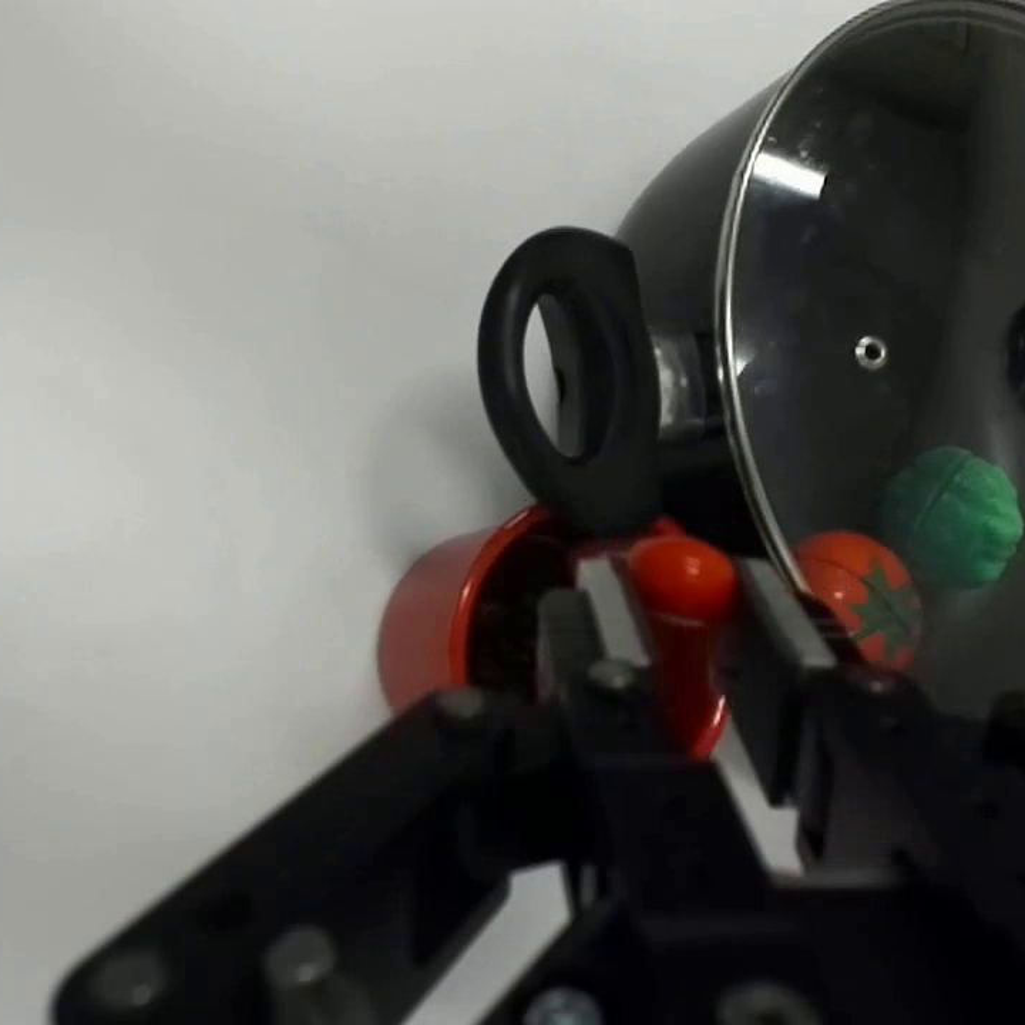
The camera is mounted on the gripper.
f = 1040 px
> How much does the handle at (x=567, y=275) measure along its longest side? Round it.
0.08 m
